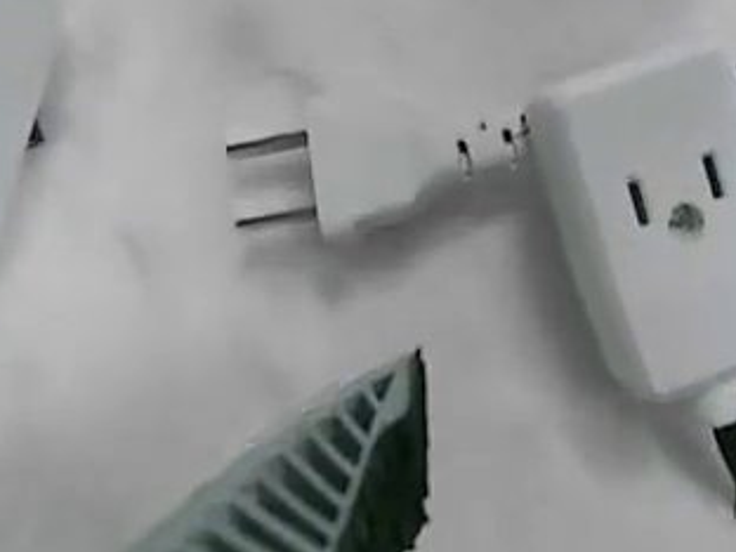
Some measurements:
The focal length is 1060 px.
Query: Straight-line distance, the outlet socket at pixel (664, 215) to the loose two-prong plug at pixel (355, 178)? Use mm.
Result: about 52 millimeters
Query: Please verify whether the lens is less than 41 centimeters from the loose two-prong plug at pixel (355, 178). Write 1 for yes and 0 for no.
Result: 1
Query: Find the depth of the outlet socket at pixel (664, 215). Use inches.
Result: about 6.3 inches
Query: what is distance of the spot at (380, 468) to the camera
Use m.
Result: about 0.111 meters
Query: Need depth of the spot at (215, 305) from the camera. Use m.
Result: about 0.185 meters
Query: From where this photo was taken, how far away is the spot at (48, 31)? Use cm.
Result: about 18.0 centimeters
